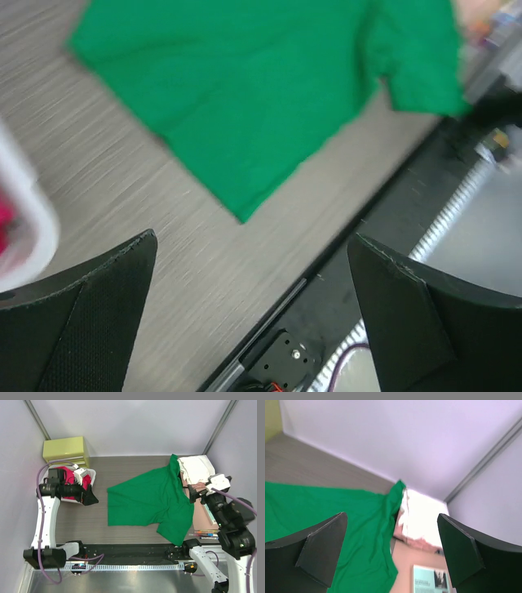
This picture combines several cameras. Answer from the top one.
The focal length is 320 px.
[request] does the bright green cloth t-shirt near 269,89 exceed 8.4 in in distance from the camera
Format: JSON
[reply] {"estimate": true}
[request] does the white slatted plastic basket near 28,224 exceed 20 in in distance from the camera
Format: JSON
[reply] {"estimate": false}
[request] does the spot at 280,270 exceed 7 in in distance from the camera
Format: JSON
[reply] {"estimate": true}
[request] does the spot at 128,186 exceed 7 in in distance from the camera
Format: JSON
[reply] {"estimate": true}
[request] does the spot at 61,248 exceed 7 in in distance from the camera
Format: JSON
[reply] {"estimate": true}
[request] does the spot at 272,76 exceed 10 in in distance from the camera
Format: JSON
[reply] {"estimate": true}
